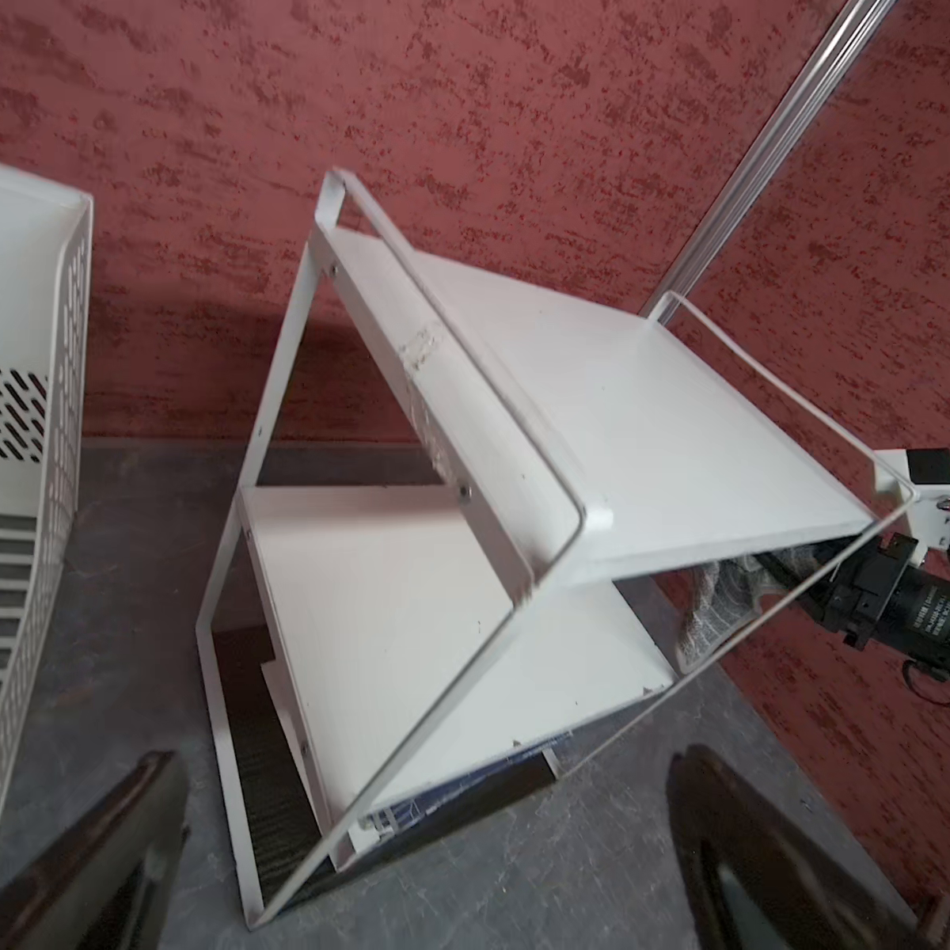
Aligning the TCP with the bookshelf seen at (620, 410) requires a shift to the right.
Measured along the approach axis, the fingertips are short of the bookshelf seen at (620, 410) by 184 millimeters.
